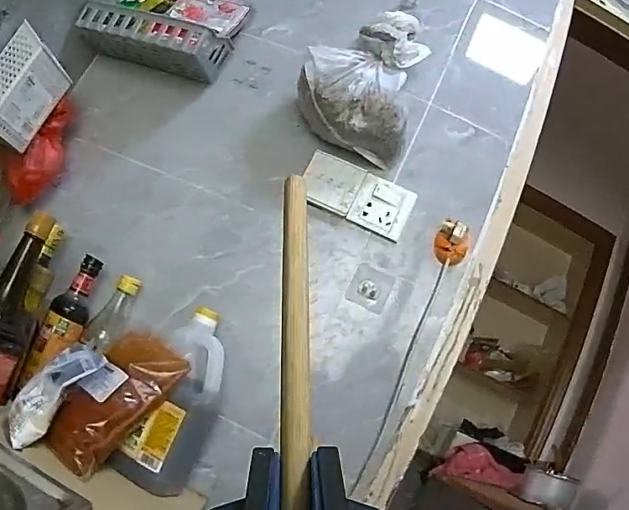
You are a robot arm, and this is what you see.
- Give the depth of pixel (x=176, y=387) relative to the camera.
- 623 millimetres.
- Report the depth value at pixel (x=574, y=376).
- 1903 millimetres.
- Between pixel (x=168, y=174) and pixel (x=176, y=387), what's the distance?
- 346 millimetres.
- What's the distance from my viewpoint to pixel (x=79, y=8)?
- 736 millimetres.
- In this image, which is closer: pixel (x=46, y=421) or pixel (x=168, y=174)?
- Pixel (x=46, y=421).
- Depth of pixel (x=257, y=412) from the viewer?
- 709 millimetres.
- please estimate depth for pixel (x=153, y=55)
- 777 millimetres.
